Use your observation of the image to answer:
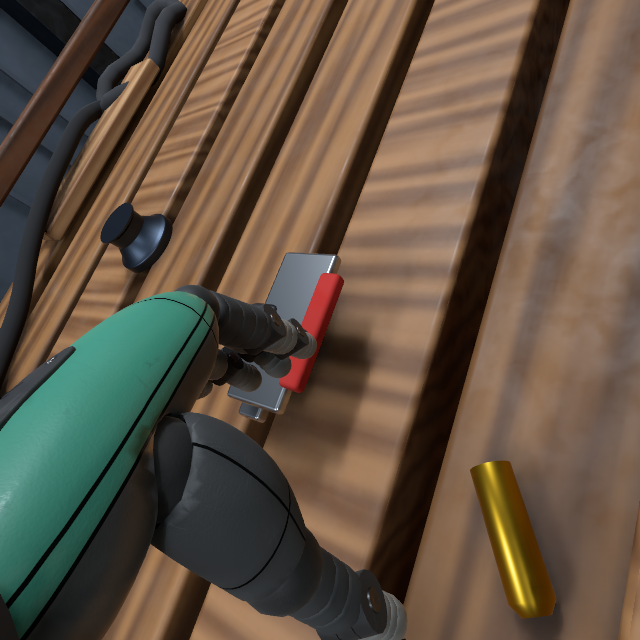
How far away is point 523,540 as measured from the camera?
25.9 centimetres

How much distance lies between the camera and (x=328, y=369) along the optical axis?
1.376 ft

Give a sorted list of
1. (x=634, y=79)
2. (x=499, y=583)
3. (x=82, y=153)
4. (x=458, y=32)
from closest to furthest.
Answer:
(x=499, y=583) → (x=634, y=79) → (x=458, y=32) → (x=82, y=153)

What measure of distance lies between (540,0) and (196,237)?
1.632ft

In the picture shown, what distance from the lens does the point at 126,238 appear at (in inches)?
26.40

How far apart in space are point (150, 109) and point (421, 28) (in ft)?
2.109

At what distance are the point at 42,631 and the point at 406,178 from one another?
466mm

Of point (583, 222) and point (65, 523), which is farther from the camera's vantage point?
point (583, 222)

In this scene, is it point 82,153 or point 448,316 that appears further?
point 82,153

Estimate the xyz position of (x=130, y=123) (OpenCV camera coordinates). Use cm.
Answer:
(-44.3, -45.9, 106.1)

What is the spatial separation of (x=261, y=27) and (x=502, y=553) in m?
0.941

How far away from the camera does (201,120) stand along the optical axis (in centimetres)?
82.2

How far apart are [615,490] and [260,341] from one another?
0.233 meters

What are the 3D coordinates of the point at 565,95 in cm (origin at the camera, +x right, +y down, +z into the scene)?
(21.7, -19.9, 40.2)

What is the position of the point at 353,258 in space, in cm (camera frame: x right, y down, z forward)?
(3.4, -6.3, 46.2)

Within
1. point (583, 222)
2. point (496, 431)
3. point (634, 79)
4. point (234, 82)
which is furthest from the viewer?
point (234, 82)

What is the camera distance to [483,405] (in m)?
0.327

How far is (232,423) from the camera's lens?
458 millimetres

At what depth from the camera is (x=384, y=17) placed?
2.047 ft

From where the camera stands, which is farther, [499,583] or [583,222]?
[583,222]

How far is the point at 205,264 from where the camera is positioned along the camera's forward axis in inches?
24.14

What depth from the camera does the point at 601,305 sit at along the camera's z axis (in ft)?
1.021

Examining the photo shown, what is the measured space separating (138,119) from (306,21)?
0.518m
